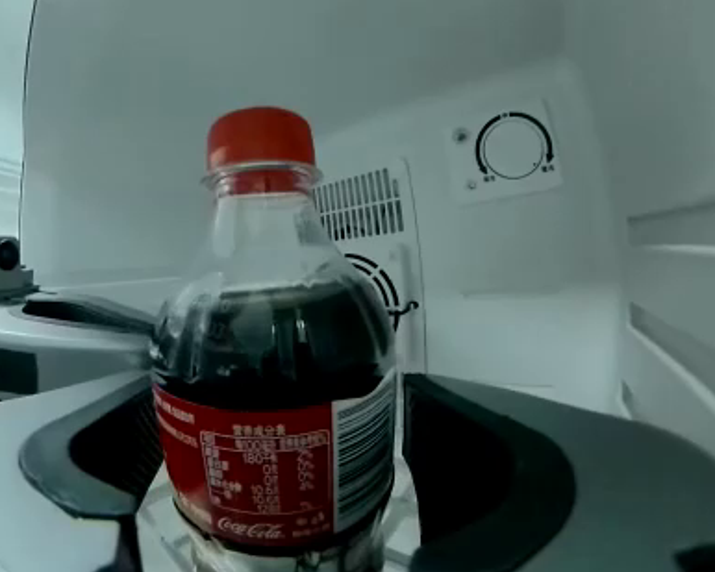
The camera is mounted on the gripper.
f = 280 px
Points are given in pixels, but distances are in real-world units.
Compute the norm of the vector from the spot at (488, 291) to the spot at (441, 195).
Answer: 6.6 centimeters
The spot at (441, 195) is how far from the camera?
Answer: 17.8 centimeters
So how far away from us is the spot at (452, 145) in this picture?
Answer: 16.8 centimeters
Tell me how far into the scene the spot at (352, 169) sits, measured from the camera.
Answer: 20.4 centimeters
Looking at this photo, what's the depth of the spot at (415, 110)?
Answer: 17.2 centimeters
